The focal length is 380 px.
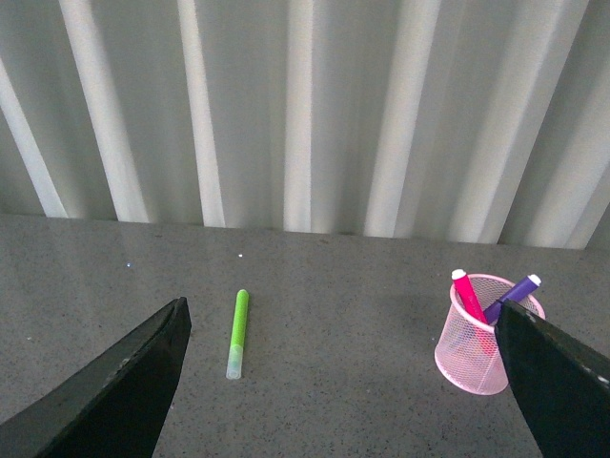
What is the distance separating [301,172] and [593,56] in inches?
17.61

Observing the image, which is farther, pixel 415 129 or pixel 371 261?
pixel 371 261

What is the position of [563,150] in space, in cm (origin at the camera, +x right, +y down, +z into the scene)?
(41.7, -13.6, 60.7)

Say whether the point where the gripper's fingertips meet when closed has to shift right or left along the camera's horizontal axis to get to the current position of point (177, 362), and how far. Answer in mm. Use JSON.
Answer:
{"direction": "left", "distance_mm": 40}

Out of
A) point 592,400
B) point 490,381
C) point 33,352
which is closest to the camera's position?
point 592,400

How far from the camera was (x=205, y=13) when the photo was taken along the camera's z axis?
0.487 m

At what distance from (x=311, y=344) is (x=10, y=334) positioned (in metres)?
0.359

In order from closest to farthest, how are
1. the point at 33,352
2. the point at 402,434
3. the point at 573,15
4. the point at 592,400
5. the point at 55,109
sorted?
the point at 592,400
the point at 402,434
the point at 33,352
the point at 573,15
the point at 55,109

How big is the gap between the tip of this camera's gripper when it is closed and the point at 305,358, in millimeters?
356

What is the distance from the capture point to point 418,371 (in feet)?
1.404

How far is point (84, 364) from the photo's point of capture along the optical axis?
41.7 cm

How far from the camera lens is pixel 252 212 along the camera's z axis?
0.692m

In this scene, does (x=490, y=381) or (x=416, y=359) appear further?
(x=416, y=359)

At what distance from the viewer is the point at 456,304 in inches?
15.10

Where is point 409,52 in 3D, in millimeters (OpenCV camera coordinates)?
(142, -247, 513)

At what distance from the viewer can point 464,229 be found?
0.683 m

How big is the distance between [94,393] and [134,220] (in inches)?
26.92

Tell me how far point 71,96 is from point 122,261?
0.279m

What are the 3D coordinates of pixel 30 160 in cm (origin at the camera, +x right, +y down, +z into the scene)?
(-45.0, -12.1, 61.8)

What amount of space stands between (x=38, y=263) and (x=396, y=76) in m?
0.598

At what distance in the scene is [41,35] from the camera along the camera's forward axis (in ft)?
1.795

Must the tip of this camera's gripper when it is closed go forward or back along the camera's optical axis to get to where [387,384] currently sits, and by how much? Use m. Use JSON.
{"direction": "forward", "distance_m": 0.310}

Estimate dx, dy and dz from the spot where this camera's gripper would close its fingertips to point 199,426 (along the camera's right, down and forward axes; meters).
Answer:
(-0.109, 0.161, 0.258)

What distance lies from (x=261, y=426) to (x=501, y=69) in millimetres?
567

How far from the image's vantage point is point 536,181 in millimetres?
647

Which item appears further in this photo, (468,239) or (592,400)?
(468,239)

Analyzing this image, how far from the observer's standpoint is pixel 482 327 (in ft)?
1.172
